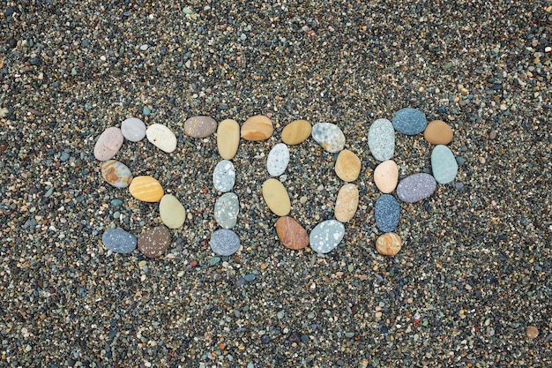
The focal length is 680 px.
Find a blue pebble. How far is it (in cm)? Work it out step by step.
Position in the image: (387, 213)
Opposite edges: (387, 194), (387, 232)
Size in pixels = 232 - 194 = 38 px
Physical size ~ 5.0 cm
Distance from the camera = focal length * physical size / size in pixels = 680 * 5.0 / 38 = 89.5 cm
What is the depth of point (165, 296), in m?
0.903
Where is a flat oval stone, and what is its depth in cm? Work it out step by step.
Position in the image: (382, 139)
Opposite edges: (381, 119), (382, 160)
Size in pixels = sqrt((382 - 381)**2 + (160 - 119)**2) = 41 px
Physical size ~ 5.4 cm
Distance from the camera = focal length * physical size / size in pixels = 680 * 5.4 / 41 = 89.6 cm
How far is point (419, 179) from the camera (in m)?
0.904
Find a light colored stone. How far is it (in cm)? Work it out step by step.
Position in the image: (228, 138)
Opposite edges: (227, 159), (229, 119)
Size in pixels = sqrt((229 - 227)**2 + (159 - 119)**2) = 40 px
Physical size ~ 5.3 cm
Distance from the camera = focal length * physical size / size in pixels = 680 * 5.3 / 40 = 90.1 cm
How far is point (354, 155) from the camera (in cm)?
90.9
